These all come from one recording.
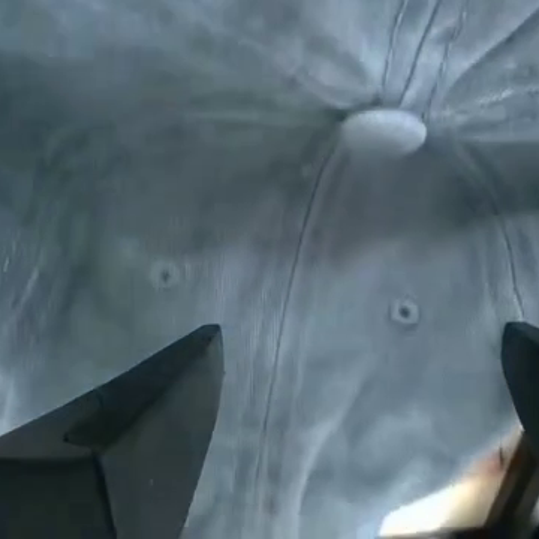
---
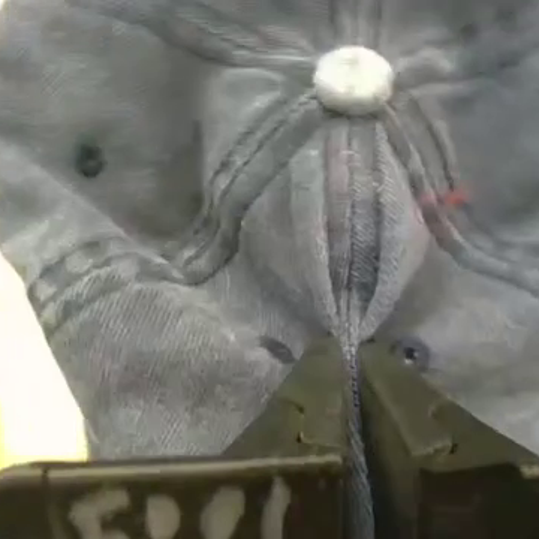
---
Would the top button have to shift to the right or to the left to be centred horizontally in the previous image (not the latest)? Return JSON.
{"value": "left"}
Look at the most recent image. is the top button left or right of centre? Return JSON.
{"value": "right"}
